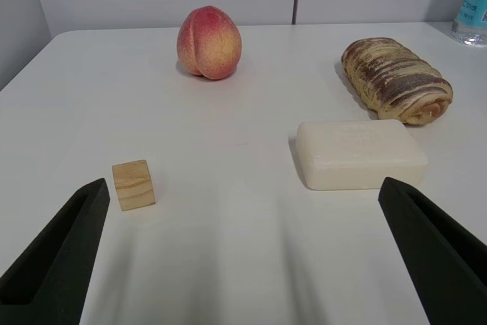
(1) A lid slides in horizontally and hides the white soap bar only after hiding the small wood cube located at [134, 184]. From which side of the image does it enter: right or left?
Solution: left
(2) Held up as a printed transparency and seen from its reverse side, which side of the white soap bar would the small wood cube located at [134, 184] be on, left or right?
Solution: right
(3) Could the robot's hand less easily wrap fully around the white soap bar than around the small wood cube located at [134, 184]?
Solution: yes
